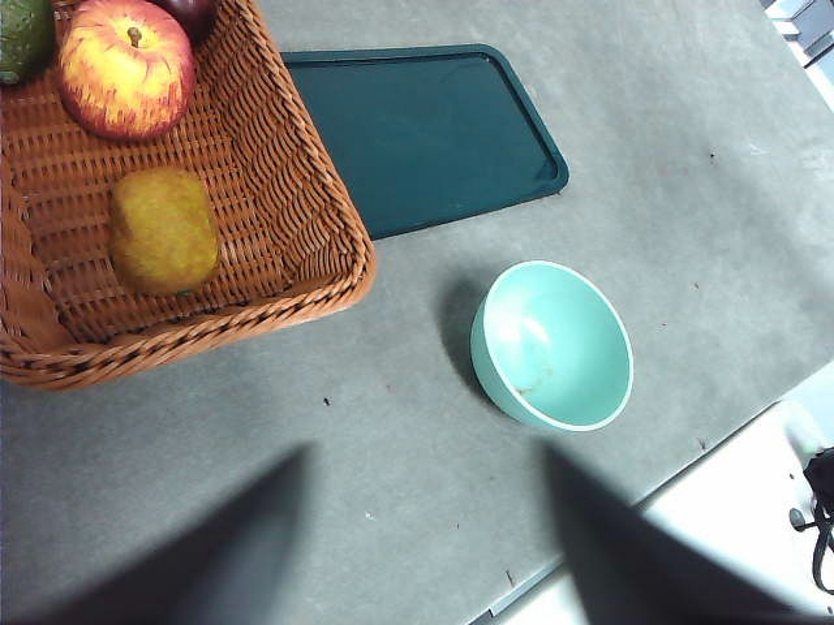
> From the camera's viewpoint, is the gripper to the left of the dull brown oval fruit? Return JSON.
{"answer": false}
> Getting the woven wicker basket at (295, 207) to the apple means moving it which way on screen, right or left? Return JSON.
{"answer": "left"}
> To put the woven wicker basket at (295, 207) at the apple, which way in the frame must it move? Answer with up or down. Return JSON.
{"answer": "up"}
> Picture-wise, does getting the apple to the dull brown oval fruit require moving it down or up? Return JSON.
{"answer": "down"}
